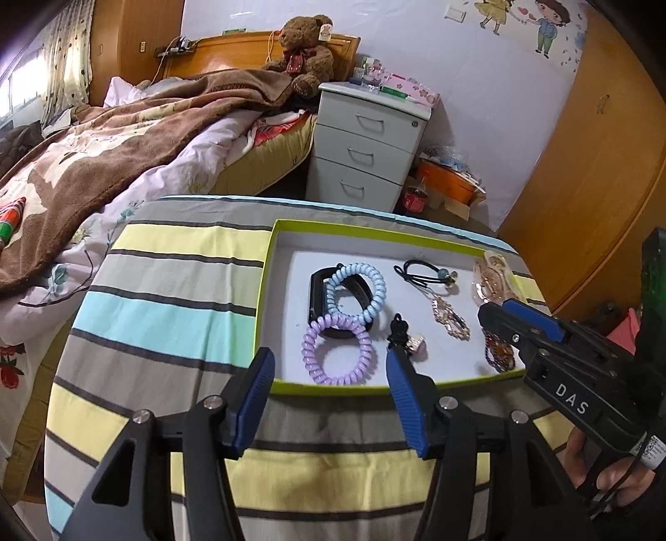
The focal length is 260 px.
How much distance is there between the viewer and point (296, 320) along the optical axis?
20.3 cm

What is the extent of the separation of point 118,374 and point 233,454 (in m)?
0.158

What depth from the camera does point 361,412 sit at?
0.548 ft

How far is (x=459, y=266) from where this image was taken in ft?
0.928

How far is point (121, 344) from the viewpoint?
0.156 meters

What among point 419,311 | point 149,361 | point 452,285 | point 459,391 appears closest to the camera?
point 149,361

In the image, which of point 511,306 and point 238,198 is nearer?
point 511,306

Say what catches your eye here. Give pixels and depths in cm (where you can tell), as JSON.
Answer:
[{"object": "blue coil tie", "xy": [356, 291]}, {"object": "brown blanket", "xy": [103, 159]}, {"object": "white drawer cabinet", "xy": [366, 145], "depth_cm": 82.8}, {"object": "bead", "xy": [443, 274], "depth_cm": 25.7}, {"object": "wooden wardrobe", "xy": [592, 167]}, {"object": "black band", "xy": [317, 299]}]

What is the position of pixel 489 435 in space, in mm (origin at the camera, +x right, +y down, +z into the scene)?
(52, 49, 61)

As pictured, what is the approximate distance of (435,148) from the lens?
1067mm

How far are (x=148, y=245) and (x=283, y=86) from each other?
948 mm

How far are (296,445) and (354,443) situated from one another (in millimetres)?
39

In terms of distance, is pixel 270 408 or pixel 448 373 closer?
pixel 270 408

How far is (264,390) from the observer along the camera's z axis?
96 millimetres

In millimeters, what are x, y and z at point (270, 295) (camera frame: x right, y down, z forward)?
(-49, 7, 209)

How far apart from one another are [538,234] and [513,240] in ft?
0.796

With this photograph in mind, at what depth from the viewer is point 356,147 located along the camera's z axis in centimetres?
84.9

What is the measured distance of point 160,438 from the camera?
6.0 centimetres
